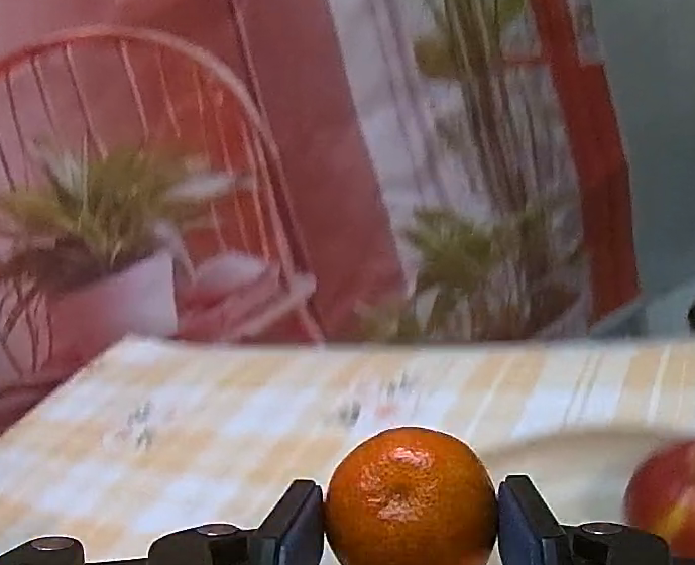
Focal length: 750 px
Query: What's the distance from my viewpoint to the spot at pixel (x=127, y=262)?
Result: I'd say 76.7 cm.
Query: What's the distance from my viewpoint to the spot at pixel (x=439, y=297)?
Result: I'd say 94.6 cm.
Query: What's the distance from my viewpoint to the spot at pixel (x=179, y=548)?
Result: I'd say 9.6 cm.
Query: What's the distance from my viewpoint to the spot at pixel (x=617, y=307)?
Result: I'd say 109.1 cm.
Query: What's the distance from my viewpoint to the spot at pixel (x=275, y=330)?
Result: I'd say 86.1 cm.
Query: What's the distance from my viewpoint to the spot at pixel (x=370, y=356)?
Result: I'd say 56.0 cm.
